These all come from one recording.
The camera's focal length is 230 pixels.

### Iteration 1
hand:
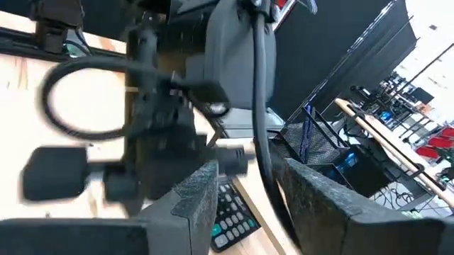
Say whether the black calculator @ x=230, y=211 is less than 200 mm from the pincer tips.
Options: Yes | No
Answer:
No

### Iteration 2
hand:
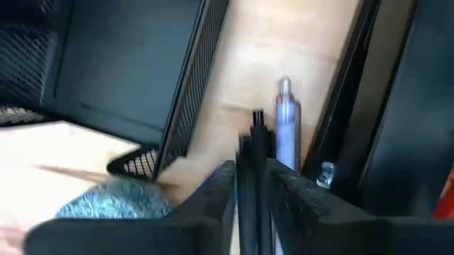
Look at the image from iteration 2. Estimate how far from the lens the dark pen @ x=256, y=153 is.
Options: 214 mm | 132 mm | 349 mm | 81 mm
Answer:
132 mm
